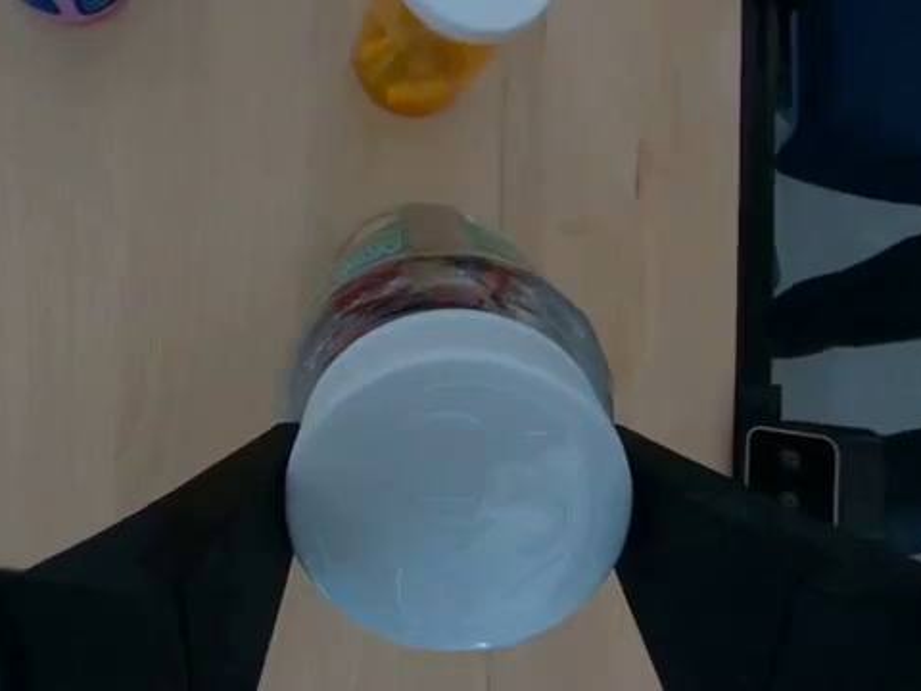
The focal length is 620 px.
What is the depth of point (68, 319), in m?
0.19
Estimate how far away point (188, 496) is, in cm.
7.6
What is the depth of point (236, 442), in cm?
20.2
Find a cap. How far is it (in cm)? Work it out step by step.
Pixel: (459, 482)
Endpoints: (286, 479), (630, 479)
Span in pixels = 630 − 286 = 344 px
True span ≈ 4.8 cm
Distance = focal length × true span ÷ span in pixels = 620 × 4.8 ÷ 344 = 8.7 cm
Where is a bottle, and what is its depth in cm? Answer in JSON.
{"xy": [425, 47], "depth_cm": 16.9}
